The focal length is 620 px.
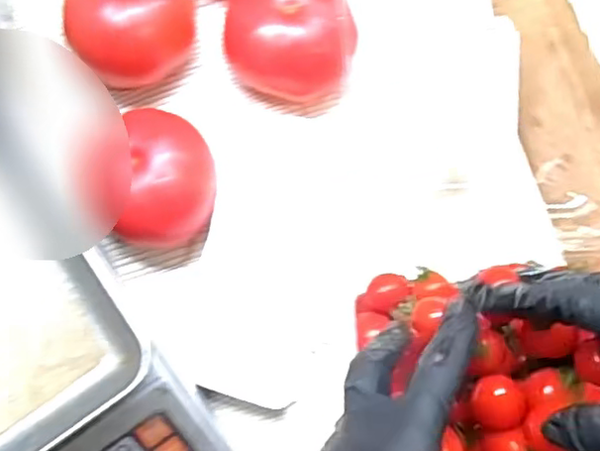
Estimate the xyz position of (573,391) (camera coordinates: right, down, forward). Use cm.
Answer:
(12.8, 7.8, 30.0)

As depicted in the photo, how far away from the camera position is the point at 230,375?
38.1 cm

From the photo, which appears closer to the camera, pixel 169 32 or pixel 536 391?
pixel 536 391

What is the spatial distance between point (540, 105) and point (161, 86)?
0.877 ft

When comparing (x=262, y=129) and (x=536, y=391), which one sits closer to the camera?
(x=536, y=391)

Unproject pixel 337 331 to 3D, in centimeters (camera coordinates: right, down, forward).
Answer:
(2.4, 7.0, 41.1)

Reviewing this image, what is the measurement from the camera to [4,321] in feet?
0.952

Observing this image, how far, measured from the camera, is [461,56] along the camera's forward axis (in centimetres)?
42.9

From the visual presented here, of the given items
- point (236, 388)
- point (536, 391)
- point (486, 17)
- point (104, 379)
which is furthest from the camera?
point (486, 17)

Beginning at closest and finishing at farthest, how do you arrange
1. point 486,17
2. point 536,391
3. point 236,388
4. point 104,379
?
point 104,379 → point 536,391 → point 236,388 → point 486,17

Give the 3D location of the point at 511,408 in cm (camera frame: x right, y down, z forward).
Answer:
(10.1, 8.8, 30.4)

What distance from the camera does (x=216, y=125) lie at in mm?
432

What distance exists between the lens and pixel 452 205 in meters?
0.438

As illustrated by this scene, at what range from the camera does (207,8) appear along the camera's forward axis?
46.4 cm

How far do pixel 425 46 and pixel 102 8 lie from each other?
217mm

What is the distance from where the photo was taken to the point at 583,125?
42.9 centimetres

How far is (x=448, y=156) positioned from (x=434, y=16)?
0.096m

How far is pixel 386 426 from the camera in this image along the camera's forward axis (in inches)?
9.77

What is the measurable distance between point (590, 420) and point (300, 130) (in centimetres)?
26.2

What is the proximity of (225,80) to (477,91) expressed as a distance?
178 millimetres

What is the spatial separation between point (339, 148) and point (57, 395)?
25.2 cm

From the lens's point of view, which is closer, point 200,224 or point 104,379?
point 104,379

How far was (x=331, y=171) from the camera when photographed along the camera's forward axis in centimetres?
44.1
